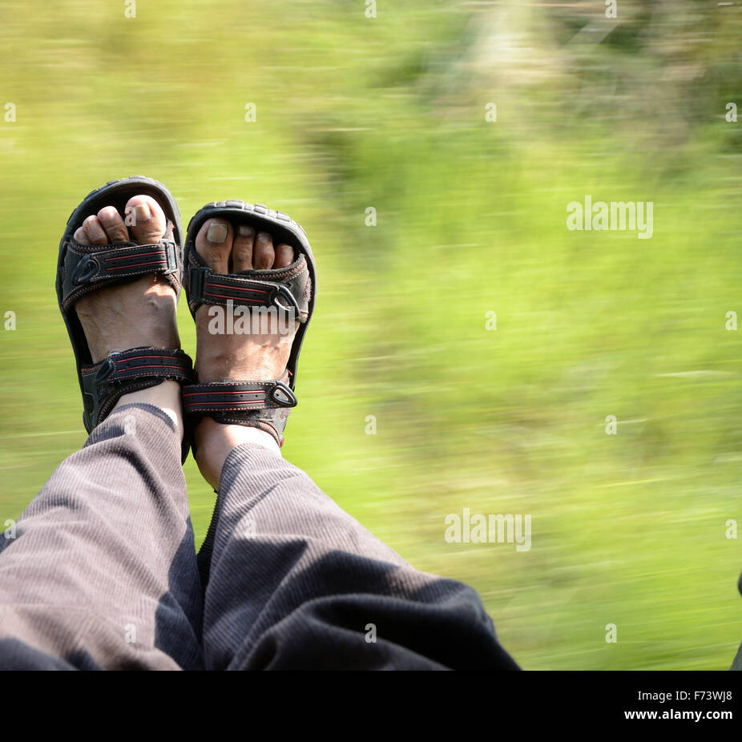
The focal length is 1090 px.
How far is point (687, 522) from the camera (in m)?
0.97
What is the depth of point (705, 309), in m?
1.03
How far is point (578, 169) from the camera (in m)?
1.05
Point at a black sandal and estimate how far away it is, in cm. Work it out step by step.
Position in the image: (114, 273)
Edges: (91, 432), (120, 179)
Size in the image = √((120 - 91)² + (432 - 179)²) = 255 px
Physical size ≈ 22.6 cm
Distance from the camera = focal length · physical size / size in the image = 1090 · 22.6 / 255 = 96.6 cm
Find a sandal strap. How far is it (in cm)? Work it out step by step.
Position in the image: (244, 291)
Edges: (186, 284), (306, 299)
Size in the image = √((306 - 186)² + (299 - 284)²) = 121 px
Physical size ≈ 10.8 cm
Distance from the camera = focal length · physical size / size in the image = 1090 · 10.8 / 121 = 97.3 cm
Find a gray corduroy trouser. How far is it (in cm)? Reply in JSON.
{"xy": [210, 596], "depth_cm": 69.7}
